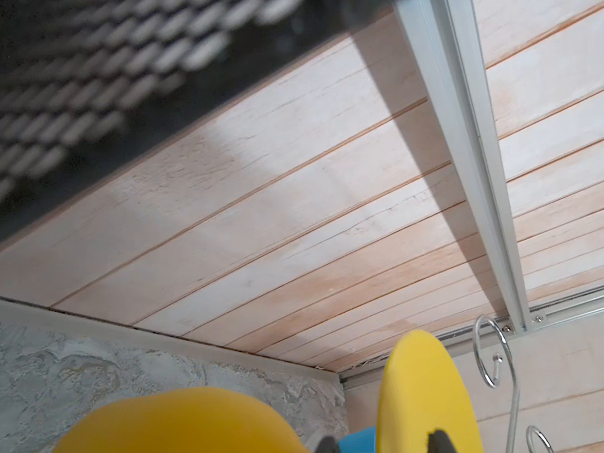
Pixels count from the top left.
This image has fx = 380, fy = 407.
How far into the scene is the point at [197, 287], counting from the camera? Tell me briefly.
16.4 inches or so.

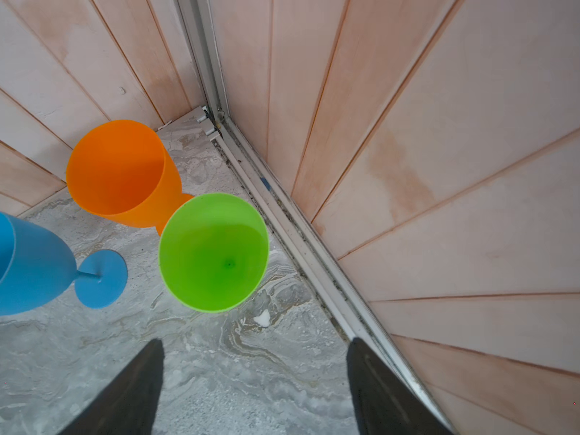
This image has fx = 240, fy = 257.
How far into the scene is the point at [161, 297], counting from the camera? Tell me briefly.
12.2 inches or so.

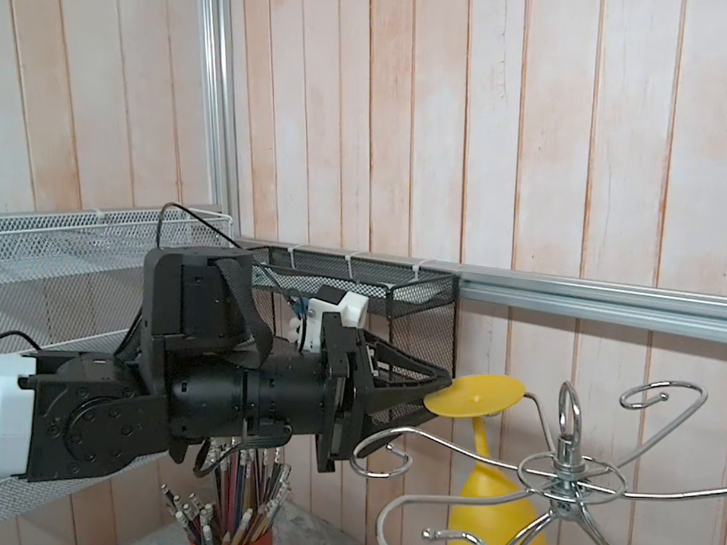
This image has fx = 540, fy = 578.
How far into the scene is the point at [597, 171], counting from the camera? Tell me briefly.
20.1 inches or so.

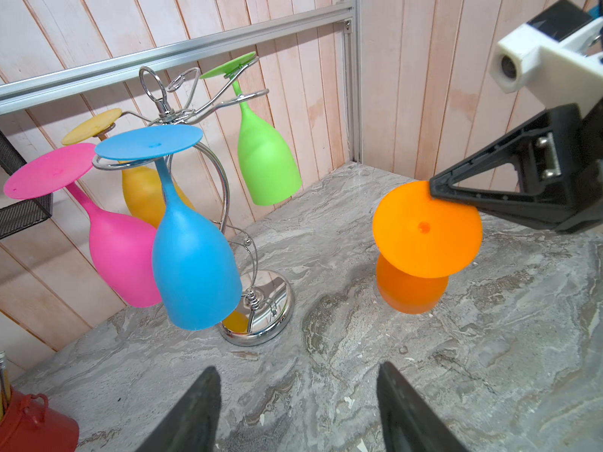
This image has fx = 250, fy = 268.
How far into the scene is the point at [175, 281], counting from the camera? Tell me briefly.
8.9 inches or so.

